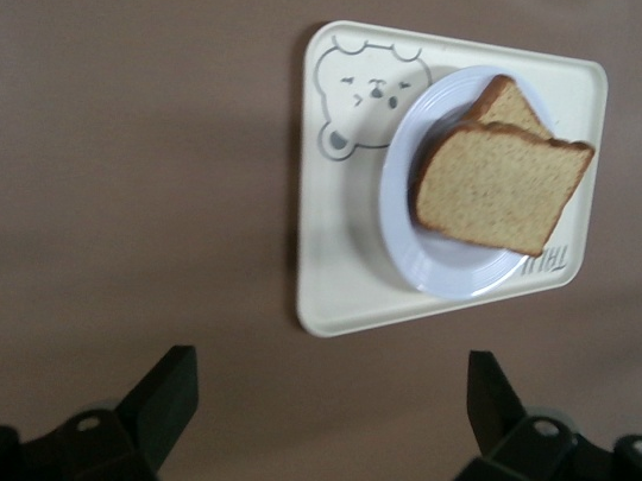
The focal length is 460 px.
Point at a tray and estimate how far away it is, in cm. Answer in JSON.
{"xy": [365, 71], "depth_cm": 39.2}
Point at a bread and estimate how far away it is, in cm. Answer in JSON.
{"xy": [495, 187], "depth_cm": 40.1}
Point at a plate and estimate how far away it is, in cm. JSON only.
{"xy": [445, 267], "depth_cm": 45.3}
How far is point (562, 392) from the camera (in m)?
0.626
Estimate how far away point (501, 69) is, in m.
0.421
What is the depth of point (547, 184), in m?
0.405
